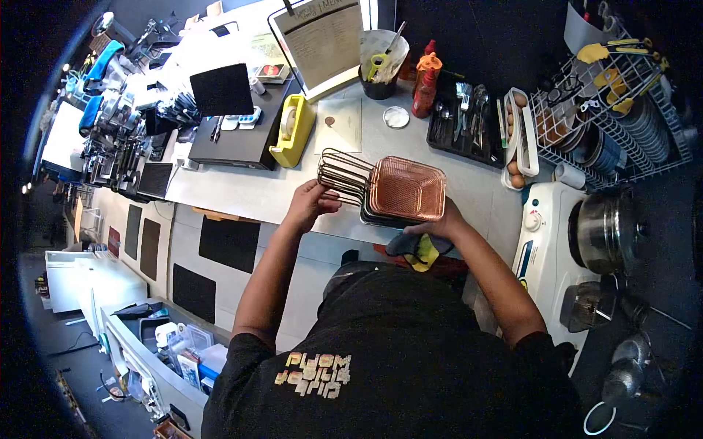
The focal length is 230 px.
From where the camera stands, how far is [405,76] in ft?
2.05

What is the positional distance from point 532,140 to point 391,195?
51.3cm

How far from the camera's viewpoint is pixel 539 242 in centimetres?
49.5

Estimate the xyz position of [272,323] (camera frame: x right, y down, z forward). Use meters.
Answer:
(-0.176, 0.174, 0.367)

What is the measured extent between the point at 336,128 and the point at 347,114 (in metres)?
0.06

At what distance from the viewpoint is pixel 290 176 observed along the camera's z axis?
62.2 centimetres

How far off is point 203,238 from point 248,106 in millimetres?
1611

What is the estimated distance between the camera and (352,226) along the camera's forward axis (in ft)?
2.00

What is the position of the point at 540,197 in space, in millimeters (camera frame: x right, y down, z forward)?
(513, -95, 516)

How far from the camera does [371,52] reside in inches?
20.07

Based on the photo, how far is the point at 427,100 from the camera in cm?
54.7

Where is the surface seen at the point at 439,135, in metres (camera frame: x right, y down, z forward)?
(0.222, -0.289, 0.621)

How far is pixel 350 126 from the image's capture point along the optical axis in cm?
62.0

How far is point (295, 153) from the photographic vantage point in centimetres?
60.9

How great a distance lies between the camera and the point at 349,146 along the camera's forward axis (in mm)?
619

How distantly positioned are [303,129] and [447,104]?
45.4cm

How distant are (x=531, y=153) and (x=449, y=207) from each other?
0.36m
